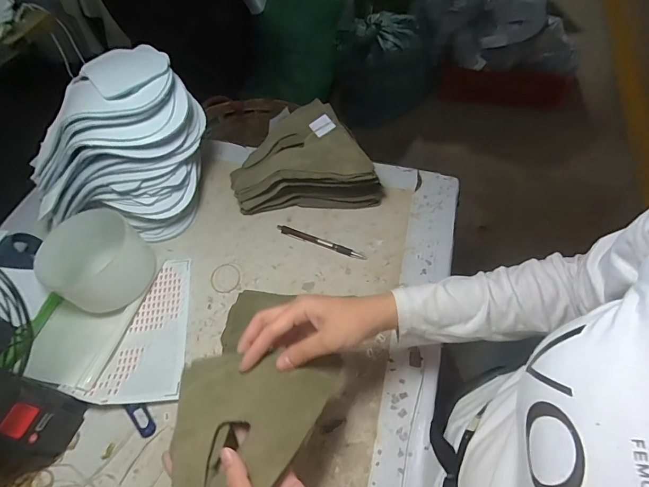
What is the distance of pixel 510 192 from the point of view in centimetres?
175.6

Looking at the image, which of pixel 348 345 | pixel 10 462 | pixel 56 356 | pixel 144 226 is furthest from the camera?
pixel 144 226

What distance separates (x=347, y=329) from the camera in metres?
0.35

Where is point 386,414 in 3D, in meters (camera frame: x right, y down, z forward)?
(0.074, 0.204, 0.471)

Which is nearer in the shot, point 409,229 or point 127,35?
point 409,229

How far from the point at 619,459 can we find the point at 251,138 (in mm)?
1409

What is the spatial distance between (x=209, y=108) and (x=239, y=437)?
1.22 meters

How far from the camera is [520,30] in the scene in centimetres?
165.8

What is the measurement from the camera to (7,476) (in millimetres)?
451

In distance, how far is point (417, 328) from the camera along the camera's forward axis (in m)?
0.38

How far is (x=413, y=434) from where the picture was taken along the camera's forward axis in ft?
1.50

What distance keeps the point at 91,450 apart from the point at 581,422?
513mm

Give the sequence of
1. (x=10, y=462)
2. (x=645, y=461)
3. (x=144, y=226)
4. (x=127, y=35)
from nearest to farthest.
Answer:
(x=645, y=461) → (x=10, y=462) → (x=144, y=226) → (x=127, y=35)

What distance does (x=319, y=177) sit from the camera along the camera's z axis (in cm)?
54.8

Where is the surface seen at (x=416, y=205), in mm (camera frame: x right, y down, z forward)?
(147, -61, 628)

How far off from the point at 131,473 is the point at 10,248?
0.35m

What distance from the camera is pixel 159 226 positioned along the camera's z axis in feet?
1.98

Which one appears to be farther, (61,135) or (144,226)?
(144,226)

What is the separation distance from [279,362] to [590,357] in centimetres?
24.8

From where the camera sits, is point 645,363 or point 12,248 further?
point 12,248

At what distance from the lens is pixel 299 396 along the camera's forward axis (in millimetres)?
358

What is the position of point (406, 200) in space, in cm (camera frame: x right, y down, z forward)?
(13.3, -7.0, 63.5)

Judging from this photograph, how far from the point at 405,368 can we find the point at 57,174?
1.748 feet
